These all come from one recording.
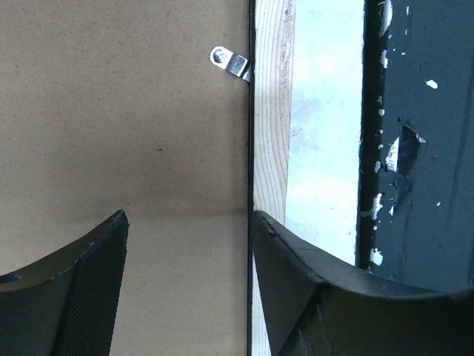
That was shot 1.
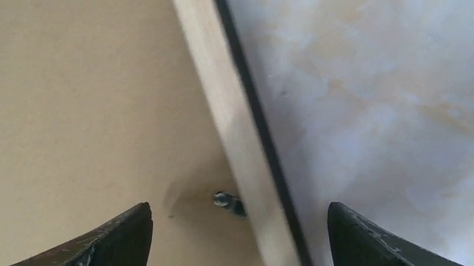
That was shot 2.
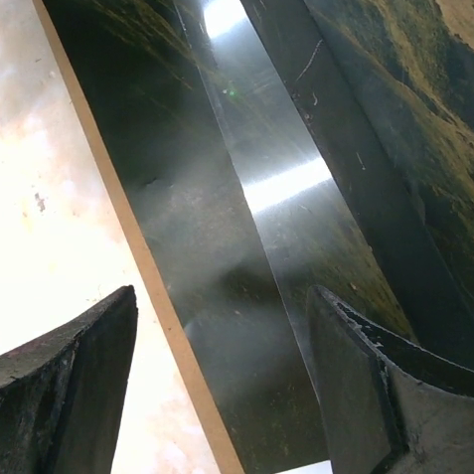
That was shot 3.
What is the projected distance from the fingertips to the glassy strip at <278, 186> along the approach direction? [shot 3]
~39 millimeters.
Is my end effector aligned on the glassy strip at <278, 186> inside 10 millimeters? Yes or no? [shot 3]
No.
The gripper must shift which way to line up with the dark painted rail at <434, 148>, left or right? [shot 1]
Right.
